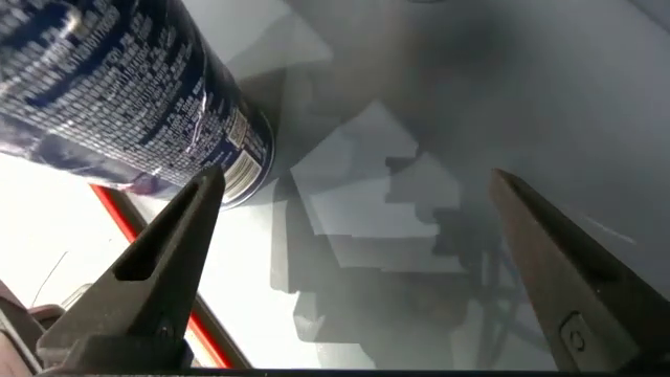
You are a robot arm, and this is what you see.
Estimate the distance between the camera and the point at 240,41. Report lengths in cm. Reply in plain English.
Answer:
21.5 centimetres.
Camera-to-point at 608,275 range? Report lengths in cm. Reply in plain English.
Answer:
Around 7.8 centimetres.
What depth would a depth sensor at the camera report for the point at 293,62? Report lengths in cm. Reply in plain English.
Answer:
Maybe 20.7 centimetres.
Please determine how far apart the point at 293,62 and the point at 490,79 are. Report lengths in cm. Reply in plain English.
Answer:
11.5 centimetres
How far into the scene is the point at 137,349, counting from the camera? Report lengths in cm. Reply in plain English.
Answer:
Maybe 6.3 centimetres.
